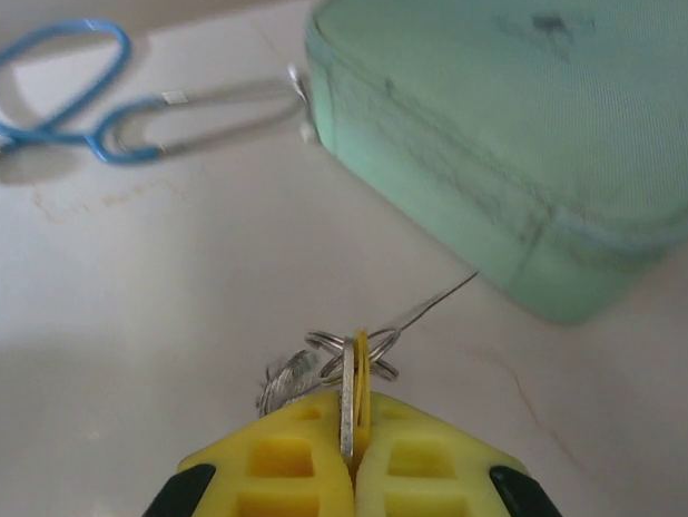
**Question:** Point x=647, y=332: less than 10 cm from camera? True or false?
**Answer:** False

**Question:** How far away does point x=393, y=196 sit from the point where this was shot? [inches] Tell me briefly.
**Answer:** Point x=393, y=196 is at a depth of 11.6 in.

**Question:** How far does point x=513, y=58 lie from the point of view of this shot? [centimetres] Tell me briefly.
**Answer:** From the lens, point x=513, y=58 is about 24.7 cm away.

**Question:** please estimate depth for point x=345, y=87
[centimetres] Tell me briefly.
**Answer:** From the viewpoint of this photo, point x=345, y=87 is 26.3 cm away.

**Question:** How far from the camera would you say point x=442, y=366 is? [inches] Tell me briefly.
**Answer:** The distance from the camera to point x=442, y=366 is 9.9 in.

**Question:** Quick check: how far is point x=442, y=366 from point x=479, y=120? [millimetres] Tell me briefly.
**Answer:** The vector from point x=442, y=366 to point x=479, y=120 has a length of 137 mm.

